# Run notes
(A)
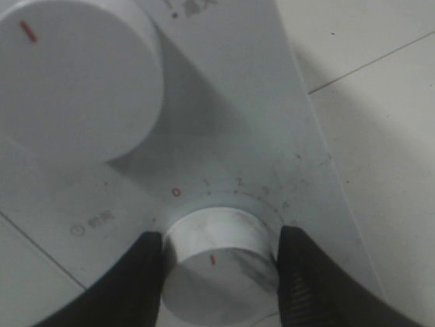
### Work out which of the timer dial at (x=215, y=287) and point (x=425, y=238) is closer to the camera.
The timer dial at (x=215, y=287).

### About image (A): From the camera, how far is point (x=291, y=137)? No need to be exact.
12 centimeters.

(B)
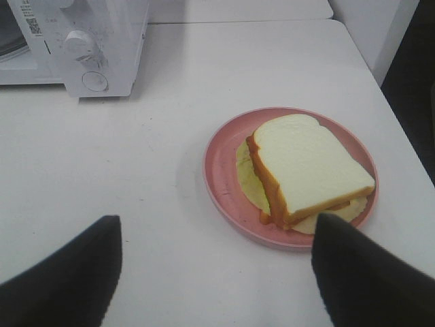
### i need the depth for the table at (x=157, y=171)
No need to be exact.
45 centimeters.

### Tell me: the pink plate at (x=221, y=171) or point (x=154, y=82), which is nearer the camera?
The pink plate at (x=221, y=171).

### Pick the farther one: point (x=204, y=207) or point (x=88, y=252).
Point (x=204, y=207).

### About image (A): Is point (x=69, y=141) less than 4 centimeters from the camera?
No.

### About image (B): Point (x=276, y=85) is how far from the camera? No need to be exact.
57 centimeters.

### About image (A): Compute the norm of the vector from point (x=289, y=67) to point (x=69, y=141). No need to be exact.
6 centimeters.

